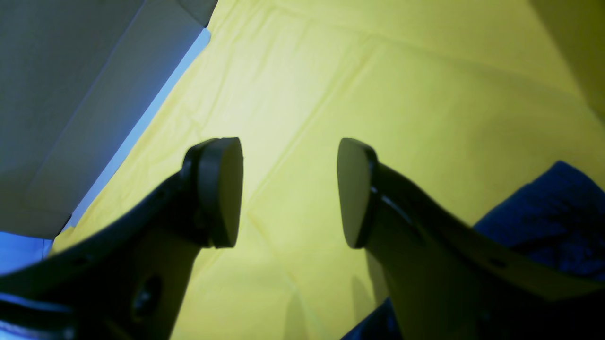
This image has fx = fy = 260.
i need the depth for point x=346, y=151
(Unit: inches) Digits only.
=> 4
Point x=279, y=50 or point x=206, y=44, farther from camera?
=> point x=206, y=44
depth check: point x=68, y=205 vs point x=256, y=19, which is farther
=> point x=68, y=205
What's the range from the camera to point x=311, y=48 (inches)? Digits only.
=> 12
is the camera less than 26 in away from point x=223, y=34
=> Yep
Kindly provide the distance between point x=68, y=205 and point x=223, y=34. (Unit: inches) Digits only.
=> 19
